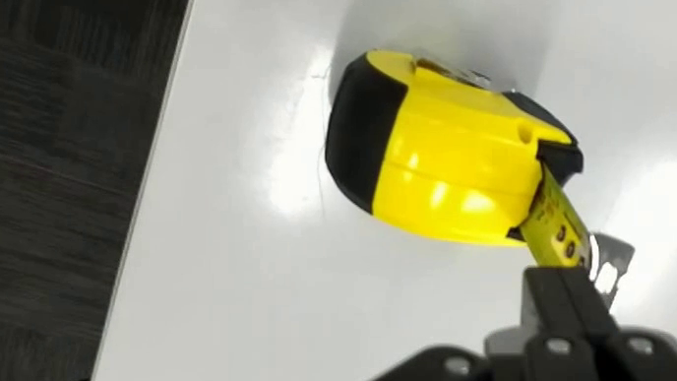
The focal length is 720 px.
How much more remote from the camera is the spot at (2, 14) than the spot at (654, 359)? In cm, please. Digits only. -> 124
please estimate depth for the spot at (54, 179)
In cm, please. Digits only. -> 149
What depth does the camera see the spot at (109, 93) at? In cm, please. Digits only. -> 141
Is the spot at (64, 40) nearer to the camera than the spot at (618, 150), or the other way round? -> spot at (618, 150)
